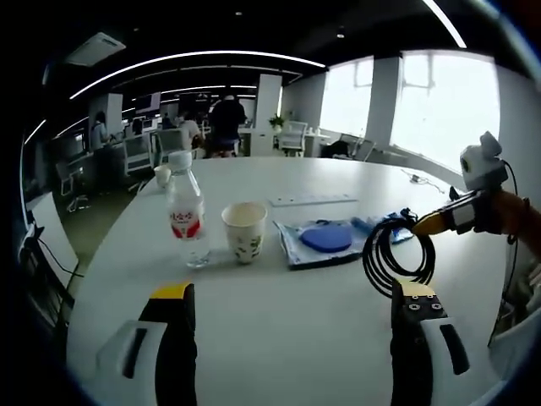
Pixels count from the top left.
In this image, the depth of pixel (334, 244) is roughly 0.322m.
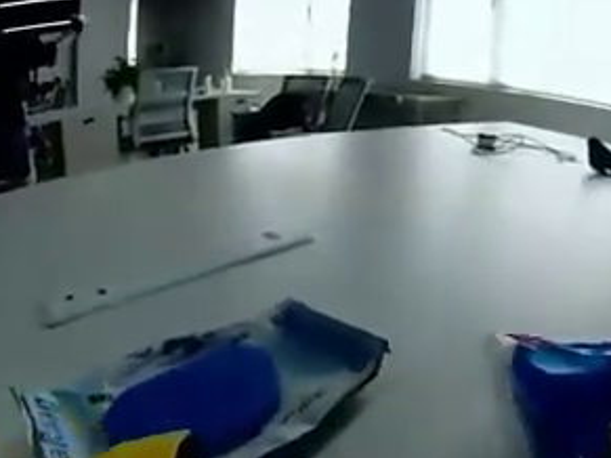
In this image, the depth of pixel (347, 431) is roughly 0.224m.
